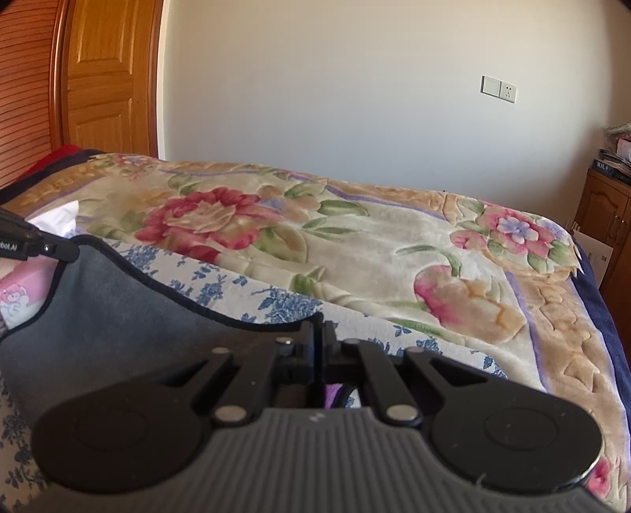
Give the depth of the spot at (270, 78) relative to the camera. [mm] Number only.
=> 1248
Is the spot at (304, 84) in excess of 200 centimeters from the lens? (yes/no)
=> no
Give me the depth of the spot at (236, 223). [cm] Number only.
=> 47.6
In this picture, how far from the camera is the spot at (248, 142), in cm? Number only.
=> 145.9
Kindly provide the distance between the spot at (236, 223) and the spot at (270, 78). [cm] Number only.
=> 114.4
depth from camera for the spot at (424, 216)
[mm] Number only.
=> 528
